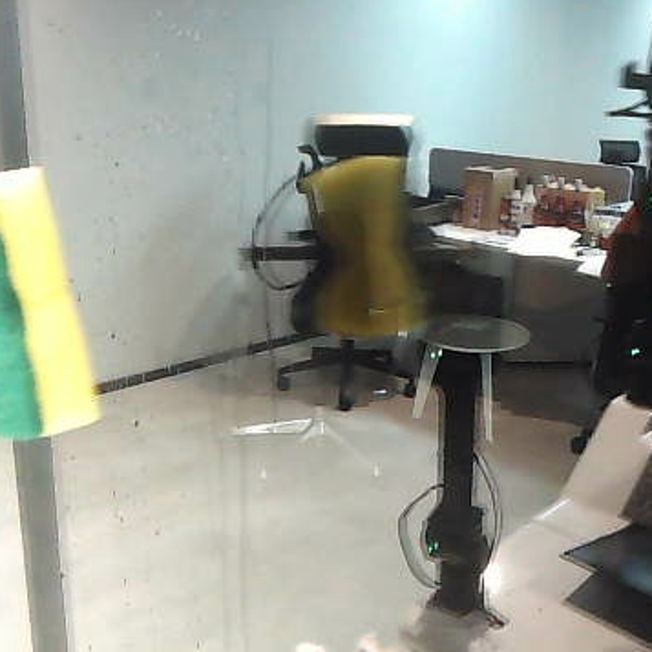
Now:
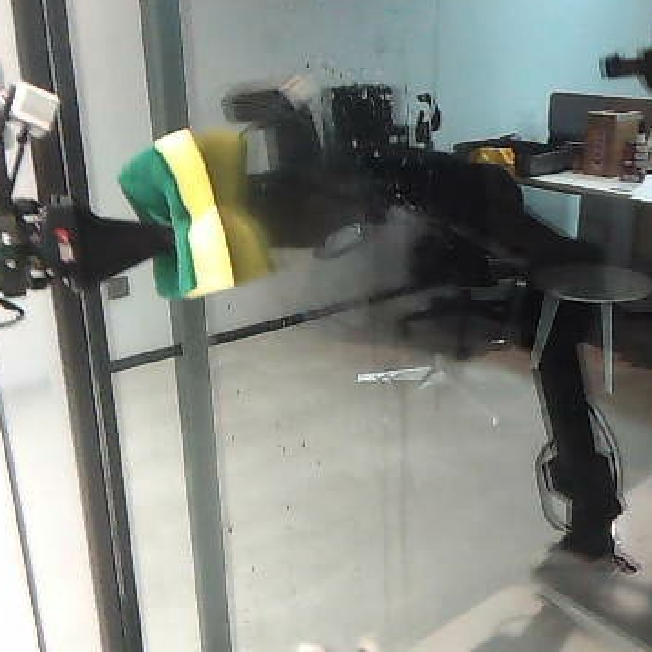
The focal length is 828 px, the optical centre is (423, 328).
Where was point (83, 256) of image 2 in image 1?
moved
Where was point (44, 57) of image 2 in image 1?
out of view
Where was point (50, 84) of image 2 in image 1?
out of view
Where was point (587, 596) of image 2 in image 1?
out of view
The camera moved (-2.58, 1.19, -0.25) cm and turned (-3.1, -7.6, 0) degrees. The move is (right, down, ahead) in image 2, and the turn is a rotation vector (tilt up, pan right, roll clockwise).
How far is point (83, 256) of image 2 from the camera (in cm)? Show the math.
In image 1: it moved, so can't triangulate
Depth: about 52.6 cm
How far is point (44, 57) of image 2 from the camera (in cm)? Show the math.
In image 1: out of view, so can't triangulate
Depth: about 66.7 cm
